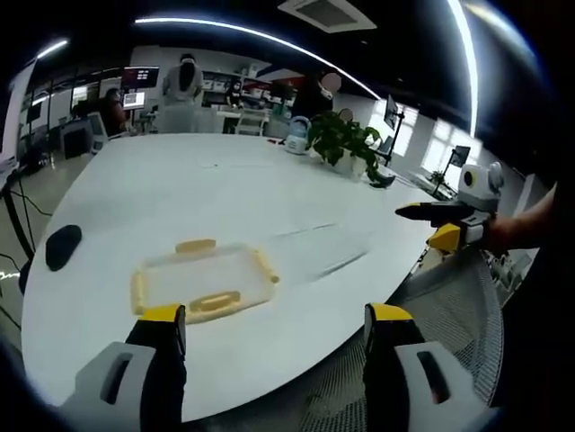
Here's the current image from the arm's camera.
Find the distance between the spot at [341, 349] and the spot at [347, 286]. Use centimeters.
11.5 centimeters
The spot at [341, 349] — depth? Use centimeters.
18.9 centimeters
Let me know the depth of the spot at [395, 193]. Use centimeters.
90.4 centimeters
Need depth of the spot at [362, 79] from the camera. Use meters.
4.238 meters
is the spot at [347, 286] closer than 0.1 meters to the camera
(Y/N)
N
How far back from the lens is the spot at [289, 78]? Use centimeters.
477.1 centimeters
